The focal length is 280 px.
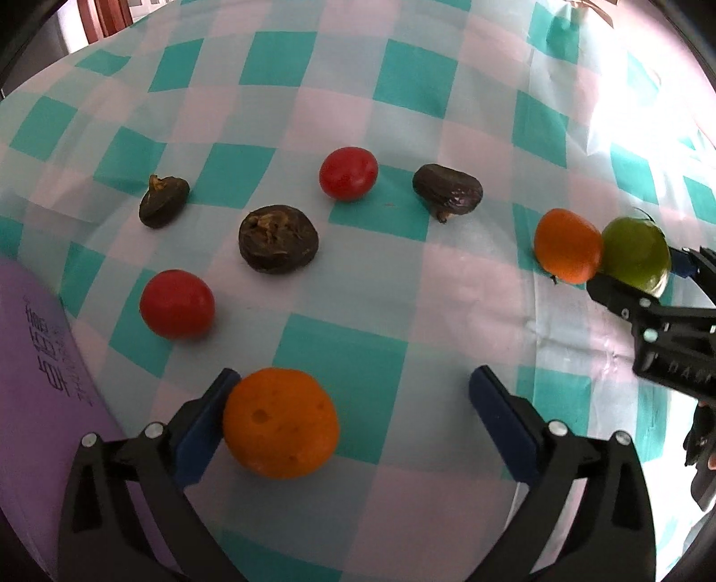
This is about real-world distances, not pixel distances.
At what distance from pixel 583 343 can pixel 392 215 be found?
108 mm

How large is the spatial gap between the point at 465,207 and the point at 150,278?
0.164 metres

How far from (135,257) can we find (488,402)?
19.0 cm

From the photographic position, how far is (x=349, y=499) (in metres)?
0.076

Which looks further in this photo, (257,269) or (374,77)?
(374,77)

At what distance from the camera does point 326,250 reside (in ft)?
0.381

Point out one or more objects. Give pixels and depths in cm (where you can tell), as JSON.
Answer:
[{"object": "orange fruit", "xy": [280, 423]}, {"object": "red tomato", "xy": [177, 303], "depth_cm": 8.9}, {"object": "dark wrinkled fruit", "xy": [279, 245], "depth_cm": 10.3}, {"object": "teal-and-white checked cloth", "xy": [402, 81], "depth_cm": 13.9}, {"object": "smaller dark fruit", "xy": [163, 202], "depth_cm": 12.9}]

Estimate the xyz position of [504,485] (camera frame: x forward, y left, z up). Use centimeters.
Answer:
(7.3, -5.4, -7.0)

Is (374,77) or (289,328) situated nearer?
(289,328)

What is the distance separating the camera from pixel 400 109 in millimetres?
144

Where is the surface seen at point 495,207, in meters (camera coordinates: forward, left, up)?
(0.122, -0.070, 0.045)

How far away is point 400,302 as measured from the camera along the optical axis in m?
0.105

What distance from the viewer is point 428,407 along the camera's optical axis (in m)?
0.088

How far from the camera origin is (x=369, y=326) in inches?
4.00

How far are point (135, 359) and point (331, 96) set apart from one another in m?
0.190

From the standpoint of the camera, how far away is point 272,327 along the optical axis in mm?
103

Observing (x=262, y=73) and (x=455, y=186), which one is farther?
(x=262, y=73)

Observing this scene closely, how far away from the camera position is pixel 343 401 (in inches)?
3.57
